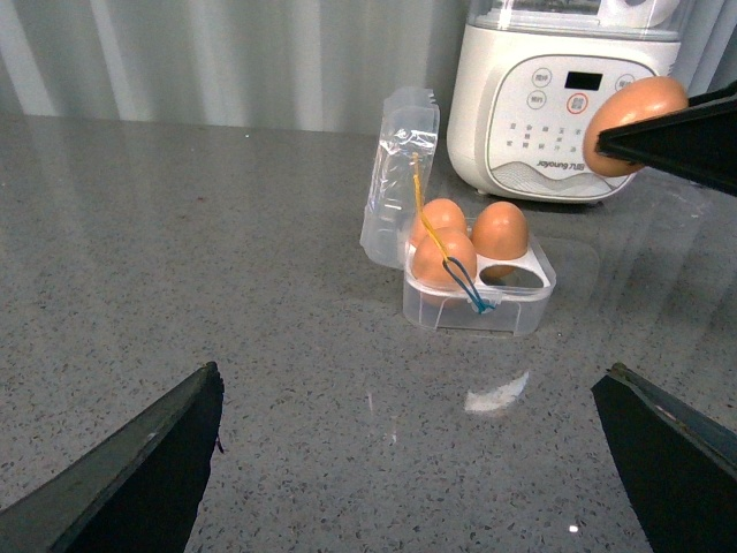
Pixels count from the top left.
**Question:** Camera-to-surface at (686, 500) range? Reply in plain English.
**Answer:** From the viewpoint of this photo, the surface at (686, 500) is 0.077 m away.

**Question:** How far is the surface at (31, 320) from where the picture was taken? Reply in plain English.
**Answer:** The camera sees the surface at (31, 320) at a depth of 0.301 m.

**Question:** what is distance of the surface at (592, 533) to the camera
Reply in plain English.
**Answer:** The surface at (592, 533) has a depth from the camera of 0.196 m.

